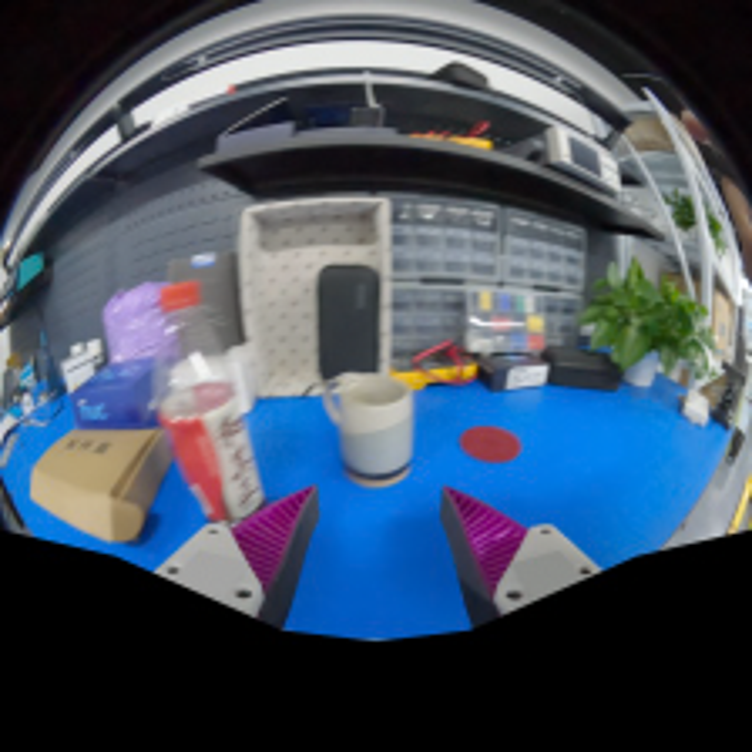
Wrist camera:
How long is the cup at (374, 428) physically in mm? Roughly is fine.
118
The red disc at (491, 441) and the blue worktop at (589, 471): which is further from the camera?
red disc
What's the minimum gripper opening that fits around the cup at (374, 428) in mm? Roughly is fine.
77
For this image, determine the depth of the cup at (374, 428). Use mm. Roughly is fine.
284
